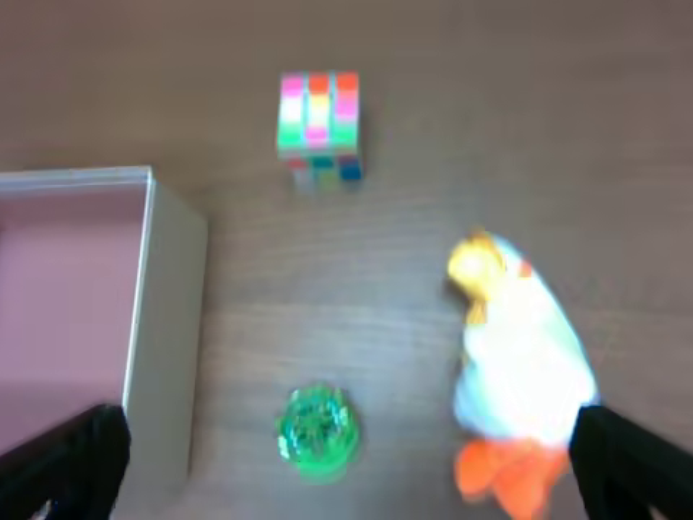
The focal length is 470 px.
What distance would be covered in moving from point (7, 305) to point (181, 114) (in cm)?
21.4

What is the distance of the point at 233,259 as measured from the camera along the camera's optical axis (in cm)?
36.7

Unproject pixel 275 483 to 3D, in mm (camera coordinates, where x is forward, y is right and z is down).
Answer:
(319, -49, 152)

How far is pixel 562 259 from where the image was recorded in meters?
0.337

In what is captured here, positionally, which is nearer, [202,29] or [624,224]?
[624,224]

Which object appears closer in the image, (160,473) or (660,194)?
(160,473)

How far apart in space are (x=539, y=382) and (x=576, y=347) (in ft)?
0.116

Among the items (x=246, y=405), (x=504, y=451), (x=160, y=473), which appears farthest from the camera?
(x=246, y=405)

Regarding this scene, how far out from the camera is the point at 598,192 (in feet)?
1.136

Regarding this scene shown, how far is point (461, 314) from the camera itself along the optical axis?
1.099ft

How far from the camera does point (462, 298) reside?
338 mm

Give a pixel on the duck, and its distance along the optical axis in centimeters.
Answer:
(521, 360), 26.9 centimeters

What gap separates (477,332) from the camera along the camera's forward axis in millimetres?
284

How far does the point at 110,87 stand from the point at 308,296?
0.278m

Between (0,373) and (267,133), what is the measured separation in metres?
0.286

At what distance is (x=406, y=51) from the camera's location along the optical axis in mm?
399

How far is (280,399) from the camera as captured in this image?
334mm

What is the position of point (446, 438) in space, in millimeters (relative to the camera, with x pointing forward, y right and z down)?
(314, 67, 119)
